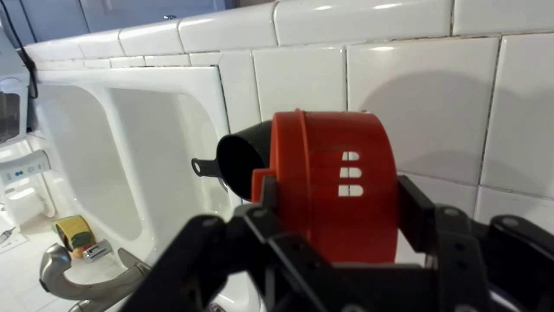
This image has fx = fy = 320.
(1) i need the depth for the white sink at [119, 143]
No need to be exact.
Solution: The camera sees the white sink at [119, 143] at a depth of 719 mm.
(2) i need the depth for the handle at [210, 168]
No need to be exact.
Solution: The camera sees the handle at [210, 168] at a depth of 373 mm.
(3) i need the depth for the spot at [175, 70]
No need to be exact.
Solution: The camera sees the spot at [175, 70] at a depth of 442 mm.
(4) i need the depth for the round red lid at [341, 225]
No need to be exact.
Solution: The camera sees the round red lid at [341, 225] at a depth of 153 mm.
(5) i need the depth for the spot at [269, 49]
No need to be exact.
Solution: The camera sees the spot at [269, 49] at a depth of 333 mm.
